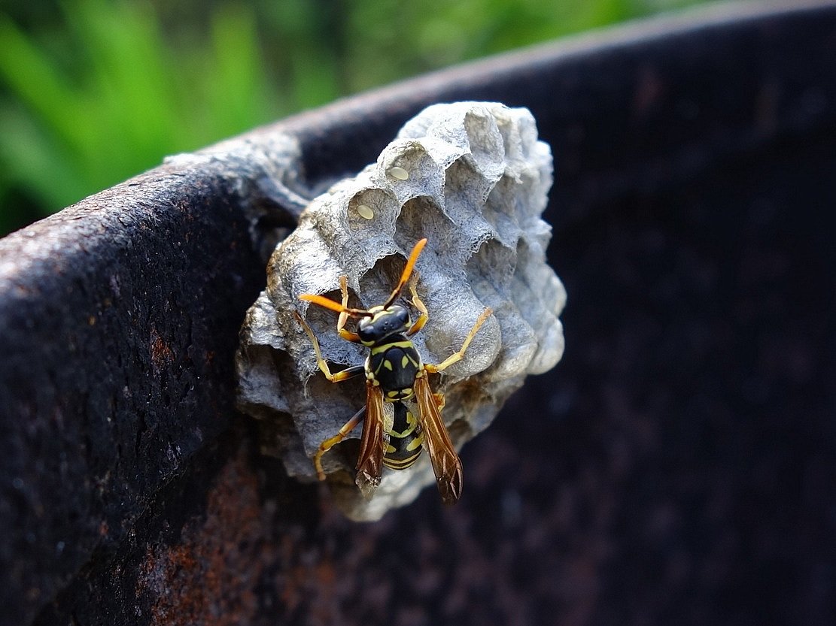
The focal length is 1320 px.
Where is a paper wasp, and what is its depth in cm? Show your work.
Location: (393, 389)
Edge pixels: (343, 276), (445, 502)
Size in the image = sqrt((445 - 343)**2 + (502 - 276)**2) = 248 px
Actual size ~ 2.2 cm
Depth = focal length * actual size / size in the image = 1320 * 2.2 / 248 = 11.7 cm
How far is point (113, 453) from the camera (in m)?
0.095
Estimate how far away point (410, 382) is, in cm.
11.8
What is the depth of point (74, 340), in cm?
9.0
